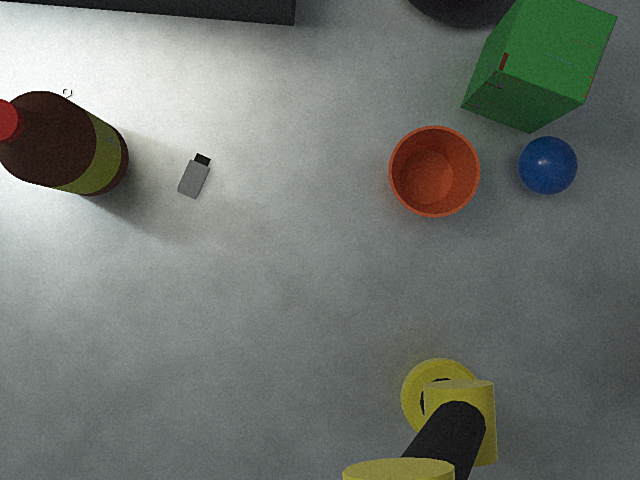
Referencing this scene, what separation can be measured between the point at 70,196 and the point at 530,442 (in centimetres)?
51.1

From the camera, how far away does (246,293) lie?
1.037m

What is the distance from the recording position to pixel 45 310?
3.402 feet

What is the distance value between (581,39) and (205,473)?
1.775 ft

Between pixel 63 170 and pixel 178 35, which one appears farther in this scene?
pixel 178 35

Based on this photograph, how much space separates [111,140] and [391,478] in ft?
1.716

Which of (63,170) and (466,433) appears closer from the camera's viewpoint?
(466,433)

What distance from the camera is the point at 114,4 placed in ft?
3.318

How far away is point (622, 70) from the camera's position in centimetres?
103.9

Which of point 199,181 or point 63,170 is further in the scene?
point 199,181

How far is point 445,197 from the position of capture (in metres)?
1.029

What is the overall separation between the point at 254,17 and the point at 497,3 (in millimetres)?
236

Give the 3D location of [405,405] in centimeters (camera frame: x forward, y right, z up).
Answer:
(100.3, 8.1, -15.7)

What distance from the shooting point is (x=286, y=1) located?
0.939 meters

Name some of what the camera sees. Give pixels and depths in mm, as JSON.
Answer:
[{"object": "cup", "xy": [434, 171], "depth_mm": 1034}, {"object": "box", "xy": [538, 63], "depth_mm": 823}]

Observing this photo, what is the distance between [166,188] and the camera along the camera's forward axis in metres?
1.038

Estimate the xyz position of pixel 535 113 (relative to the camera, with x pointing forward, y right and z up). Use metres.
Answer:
(0.929, 0.189, 0.111)

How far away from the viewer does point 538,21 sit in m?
0.823
